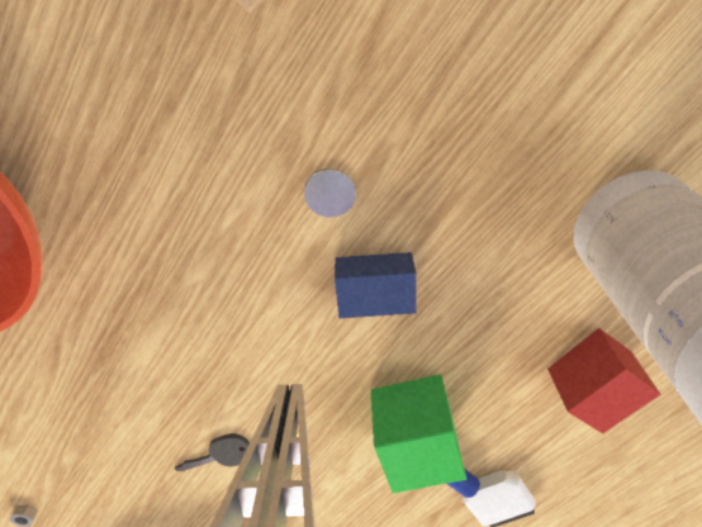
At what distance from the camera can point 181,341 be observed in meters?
0.267

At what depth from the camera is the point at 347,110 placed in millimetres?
206

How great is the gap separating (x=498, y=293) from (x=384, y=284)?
63mm

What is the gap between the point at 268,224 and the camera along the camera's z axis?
0.232m

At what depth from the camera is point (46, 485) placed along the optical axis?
32.7 centimetres

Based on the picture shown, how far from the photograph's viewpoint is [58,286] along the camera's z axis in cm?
24.9

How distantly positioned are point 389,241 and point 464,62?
81 mm

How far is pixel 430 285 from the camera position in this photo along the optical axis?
25.0 cm

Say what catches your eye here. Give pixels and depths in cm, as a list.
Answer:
- key (221,452): 30.8 cm
- block (375,285): 22.8 cm
- coin (330,193): 22.2 cm

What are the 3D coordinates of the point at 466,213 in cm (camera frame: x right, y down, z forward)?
(5.1, -2.2, 23.0)

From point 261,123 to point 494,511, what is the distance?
0.277 metres

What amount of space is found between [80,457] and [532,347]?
0.270 metres

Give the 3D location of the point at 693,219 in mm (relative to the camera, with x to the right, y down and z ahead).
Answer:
(122, -15, 182)

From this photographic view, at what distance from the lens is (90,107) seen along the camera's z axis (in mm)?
205

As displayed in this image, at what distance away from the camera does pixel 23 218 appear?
19.6cm
